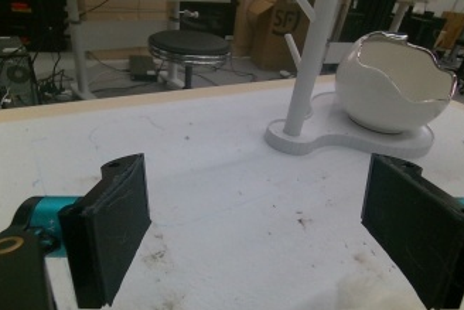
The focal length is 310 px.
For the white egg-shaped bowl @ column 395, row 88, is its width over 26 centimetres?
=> Nope
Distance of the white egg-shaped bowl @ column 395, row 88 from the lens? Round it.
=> Maybe 13 inches.
